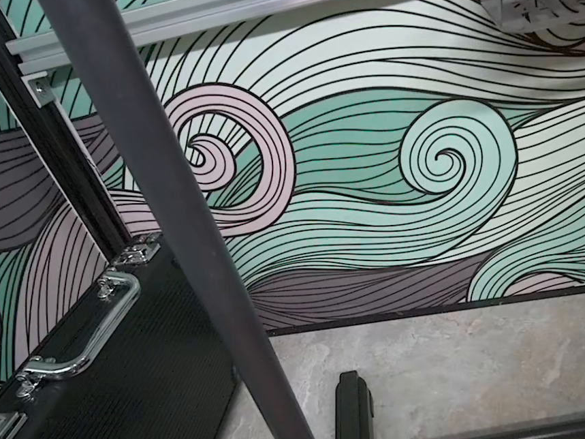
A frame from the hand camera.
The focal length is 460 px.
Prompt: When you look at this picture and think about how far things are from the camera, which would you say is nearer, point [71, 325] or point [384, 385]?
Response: Point [71, 325]

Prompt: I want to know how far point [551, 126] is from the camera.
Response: About 49.9 centimetres

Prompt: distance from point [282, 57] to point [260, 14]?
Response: About 5.5 centimetres

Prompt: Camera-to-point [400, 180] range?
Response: About 56.8 centimetres

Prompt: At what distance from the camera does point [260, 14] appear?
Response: About 48.7 centimetres

